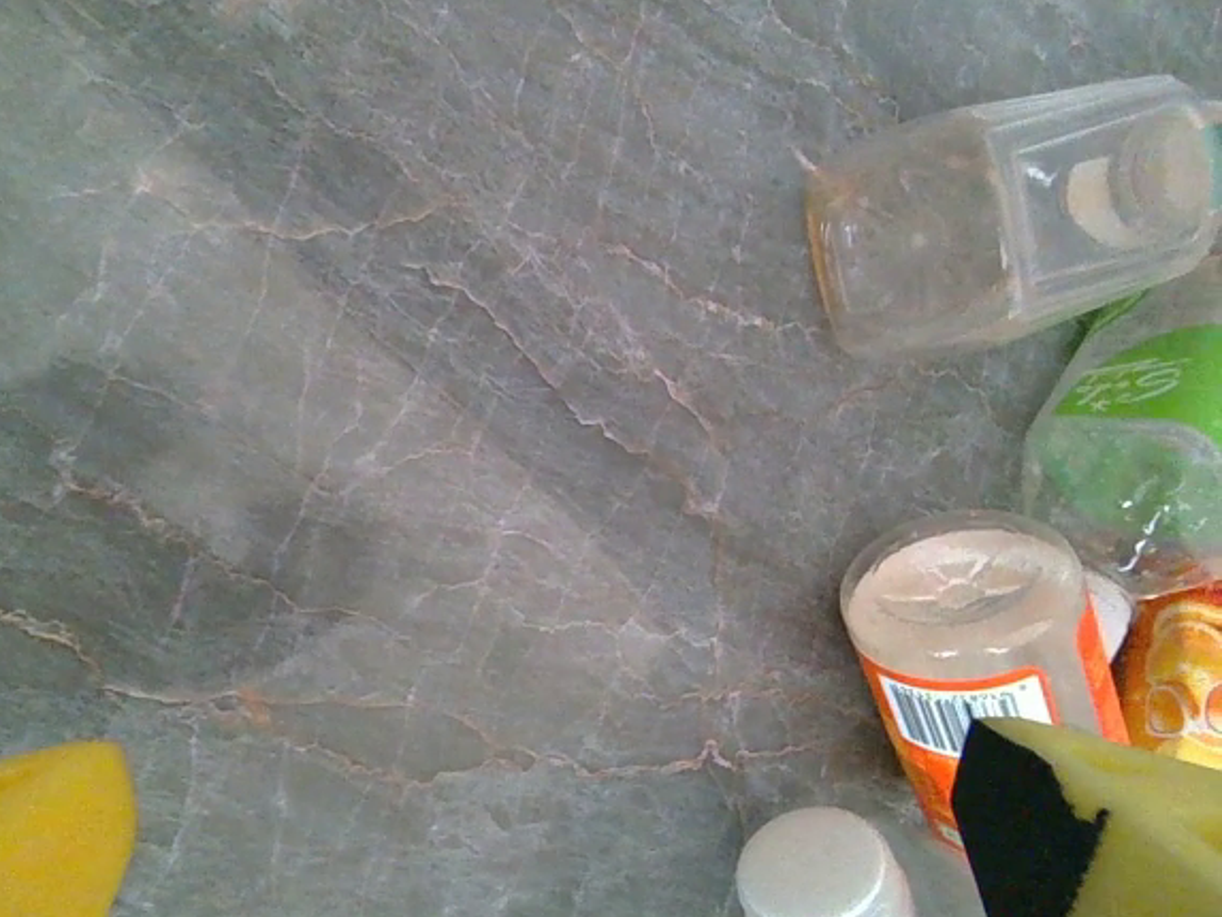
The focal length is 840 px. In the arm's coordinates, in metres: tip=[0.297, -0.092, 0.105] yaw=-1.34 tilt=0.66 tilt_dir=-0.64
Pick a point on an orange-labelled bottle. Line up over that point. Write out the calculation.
Orange-labelled bottle: pixel (967, 655)
Spot straight below the gripper: (315, 604)
Error right in the picture ≈ 0.139 m
Error up in the picture ≈ -0.019 m
Picture right, in the arm's axes = (cos(yaw), sin(yaw)) = (cos(-1.34), sin(-1.34)) = (0.229, -0.973)
Picture up, in the arm's axes = (-sin(yaw), cos(yaw)) = (0.973, 0.229)
Move = error right × picture right + error up × picture up = 0.139 × (0.229, -0.973) + (-0.019) × (0.973, 0.229) = (0.013, -0.140) m
Goal = tip + move = (0.297, -0.092) + (0.013, -0.140) = (0.310, -0.232) m
Distance to move = √(0.013² + (-0.140)²) = 0.141 m
Lined up before moving (within 0.02 m)? 0.141 ≥ 0.02, so no
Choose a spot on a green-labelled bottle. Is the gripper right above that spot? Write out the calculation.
Green-labelled bottle: pixel (1137, 401)
Spot straight below the gripper: (315, 604)
Error right in the picture ≈ 0.239 m
Error up in the picture ≈ 0.040 m
Picture right, in the arm's axes = (cos(yaw), sin(yaw)) = (cos(-1.34), sin(-1.34)) = (0.229, -0.973)
Picture up, in the arm's axes = (-sin(yaw), cos(yaw)) = (0.973, 0.229)
Move = error right × picture right + error up × picture up = 0.239 × (0.229, -0.973) + 0.040 × (0.973, 0.229) = (0.094, -0.223) m
Goal = tip + move = (0.297, -0.092) + (0.094, -0.223) = (0.391, -0.315) m
Distance to move = √(0.094² + (-0.223)²) = 0.242 m
Lined up (within 0.02 m)? 0.242 ≥ 0.02, so no
